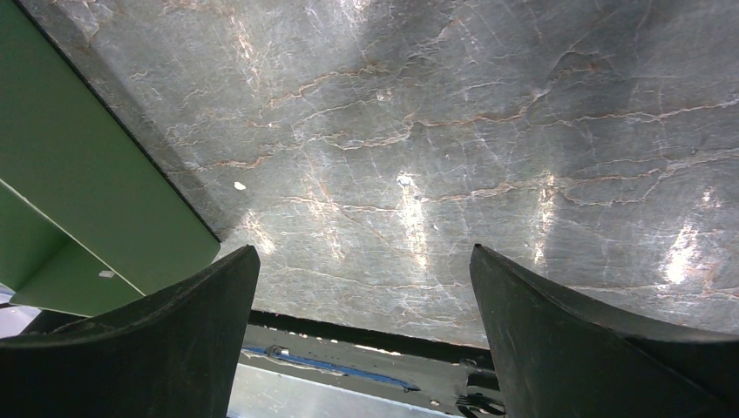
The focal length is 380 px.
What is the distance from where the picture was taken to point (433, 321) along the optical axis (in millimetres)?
258

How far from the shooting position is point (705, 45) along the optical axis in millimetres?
103

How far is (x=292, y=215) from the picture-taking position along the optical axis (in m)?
0.217

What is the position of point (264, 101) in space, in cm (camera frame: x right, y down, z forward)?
(-4.5, -4.7, 16.2)

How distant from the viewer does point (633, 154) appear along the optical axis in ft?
0.430

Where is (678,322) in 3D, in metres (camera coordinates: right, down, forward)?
(0.155, 0.056, 0.186)

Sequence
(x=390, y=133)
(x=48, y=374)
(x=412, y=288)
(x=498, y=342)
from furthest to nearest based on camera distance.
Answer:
(x=412, y=288)
(x=390, y=133)
(x=498, y=342)
(x=48, y=374)

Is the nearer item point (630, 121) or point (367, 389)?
point (630, 121)

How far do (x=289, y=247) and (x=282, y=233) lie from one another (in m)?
0.014

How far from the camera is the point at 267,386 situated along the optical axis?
0.515 m

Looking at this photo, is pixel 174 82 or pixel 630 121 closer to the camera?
pixel 630 121

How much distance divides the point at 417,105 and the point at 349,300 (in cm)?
17.1

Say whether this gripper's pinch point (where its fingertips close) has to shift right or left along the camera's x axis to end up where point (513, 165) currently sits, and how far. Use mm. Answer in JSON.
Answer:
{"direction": "right", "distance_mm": 60}

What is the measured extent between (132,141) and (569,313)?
0.738 ft

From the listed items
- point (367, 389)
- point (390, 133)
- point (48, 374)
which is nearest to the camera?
point (48, 374)

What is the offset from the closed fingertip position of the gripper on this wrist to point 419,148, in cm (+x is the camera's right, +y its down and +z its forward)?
(2.4, -4.3, 0.7)

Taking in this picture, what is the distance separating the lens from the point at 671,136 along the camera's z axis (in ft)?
0.403

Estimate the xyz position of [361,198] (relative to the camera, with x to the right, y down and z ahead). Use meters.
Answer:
(-0.003, -0.006, 0.189)

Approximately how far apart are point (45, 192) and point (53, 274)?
18.1 cm

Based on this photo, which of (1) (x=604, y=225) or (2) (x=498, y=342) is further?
(1) (x=604, y=225)

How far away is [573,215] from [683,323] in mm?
94

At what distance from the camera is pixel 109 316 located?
0.081 meters

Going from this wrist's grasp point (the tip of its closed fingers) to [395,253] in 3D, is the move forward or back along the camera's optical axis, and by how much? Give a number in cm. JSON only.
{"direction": "forward", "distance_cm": 6.4}

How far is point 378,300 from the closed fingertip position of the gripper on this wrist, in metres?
0.120

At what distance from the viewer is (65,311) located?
266mm

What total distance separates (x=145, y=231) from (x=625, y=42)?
0.234 m

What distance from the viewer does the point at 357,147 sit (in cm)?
16.6
